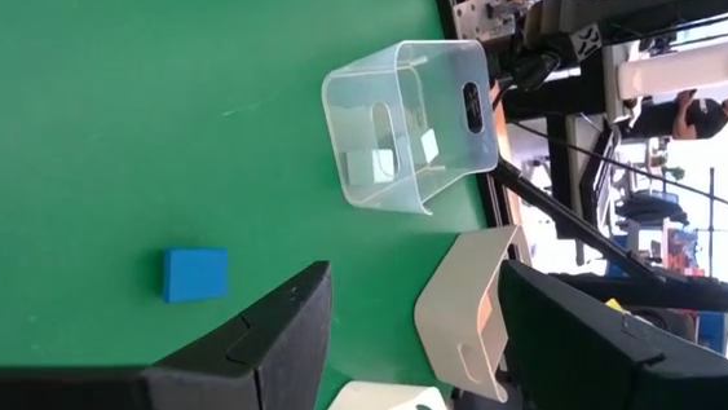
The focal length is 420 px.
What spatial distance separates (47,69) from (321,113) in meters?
0.19

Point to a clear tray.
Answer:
[410, 124]

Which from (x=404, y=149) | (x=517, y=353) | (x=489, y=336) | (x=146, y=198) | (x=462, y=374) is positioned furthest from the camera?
(x=489, y=336)

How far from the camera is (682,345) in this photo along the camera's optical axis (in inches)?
2.43

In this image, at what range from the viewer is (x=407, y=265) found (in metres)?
0.46

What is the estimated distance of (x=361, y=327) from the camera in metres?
0.39

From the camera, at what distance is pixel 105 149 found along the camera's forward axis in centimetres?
22.3

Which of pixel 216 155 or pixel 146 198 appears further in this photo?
pixel 216 155

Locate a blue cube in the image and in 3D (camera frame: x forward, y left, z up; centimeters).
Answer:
[197,273], at (23.9, 9.4, -3.9)

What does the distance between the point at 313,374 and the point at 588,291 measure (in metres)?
0.69

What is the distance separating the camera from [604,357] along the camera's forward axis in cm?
6.3

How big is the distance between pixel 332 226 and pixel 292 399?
29.0cm

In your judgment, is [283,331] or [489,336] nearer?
[283,331]

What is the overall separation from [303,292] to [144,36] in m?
0.22

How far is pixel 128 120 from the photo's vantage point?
0.23 metres

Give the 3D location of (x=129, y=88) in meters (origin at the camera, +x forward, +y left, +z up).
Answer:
(0.233, 0.128, 0.064)

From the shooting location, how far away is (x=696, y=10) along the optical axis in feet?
1.40

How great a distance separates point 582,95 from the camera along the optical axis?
983mm

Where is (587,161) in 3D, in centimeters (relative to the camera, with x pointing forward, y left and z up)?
(100.6, -54.7, 10.7)
